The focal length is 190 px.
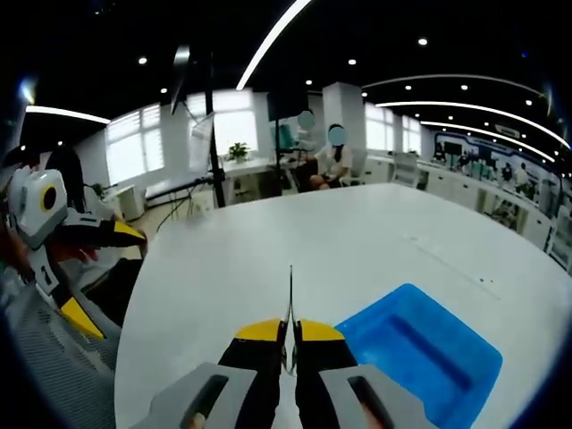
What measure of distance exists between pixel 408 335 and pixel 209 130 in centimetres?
75.5

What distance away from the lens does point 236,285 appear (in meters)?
0.280

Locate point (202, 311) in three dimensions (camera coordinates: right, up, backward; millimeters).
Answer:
(-120, -114, -229)

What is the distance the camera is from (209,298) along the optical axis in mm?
253

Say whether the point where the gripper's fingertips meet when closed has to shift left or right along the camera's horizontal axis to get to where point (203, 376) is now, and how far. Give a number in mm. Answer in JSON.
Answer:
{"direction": "left", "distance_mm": 33}

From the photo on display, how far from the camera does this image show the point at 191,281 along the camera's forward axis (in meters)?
0.286

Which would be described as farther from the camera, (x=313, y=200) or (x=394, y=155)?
(x=394, y=155)

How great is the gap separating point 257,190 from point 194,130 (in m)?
2.066

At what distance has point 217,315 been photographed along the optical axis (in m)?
0.222

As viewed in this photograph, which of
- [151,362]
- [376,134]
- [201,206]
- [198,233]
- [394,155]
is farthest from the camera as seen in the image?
[376,134]

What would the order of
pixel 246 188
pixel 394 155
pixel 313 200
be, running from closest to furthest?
pixel 313 200 → pixel 394 155 → pixel 246 188

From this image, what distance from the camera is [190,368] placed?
5.74 inches

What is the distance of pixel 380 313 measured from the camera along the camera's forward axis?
0.173 metres

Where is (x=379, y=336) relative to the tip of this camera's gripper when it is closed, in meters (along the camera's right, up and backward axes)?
(0.101, -0.060, -0.049)

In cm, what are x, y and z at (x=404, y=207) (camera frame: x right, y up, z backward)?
(40.1, 7.8, -56.3)

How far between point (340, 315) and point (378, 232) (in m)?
0.263

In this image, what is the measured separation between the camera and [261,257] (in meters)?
0.349

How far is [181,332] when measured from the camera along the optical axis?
19.1cm

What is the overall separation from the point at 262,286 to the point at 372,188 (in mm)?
752

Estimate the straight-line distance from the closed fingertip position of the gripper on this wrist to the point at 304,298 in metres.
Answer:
0.131

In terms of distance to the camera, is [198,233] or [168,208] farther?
[168,208]

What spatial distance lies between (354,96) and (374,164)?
1945mm

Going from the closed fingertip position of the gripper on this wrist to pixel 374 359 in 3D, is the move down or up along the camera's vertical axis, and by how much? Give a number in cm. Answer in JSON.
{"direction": "down", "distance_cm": 7.4}

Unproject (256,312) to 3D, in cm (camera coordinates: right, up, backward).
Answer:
(-4.2, -10.8, -23.0)

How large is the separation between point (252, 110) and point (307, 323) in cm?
467.0

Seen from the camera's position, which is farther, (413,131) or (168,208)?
(413,131)

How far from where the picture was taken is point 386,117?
4369 millimetres
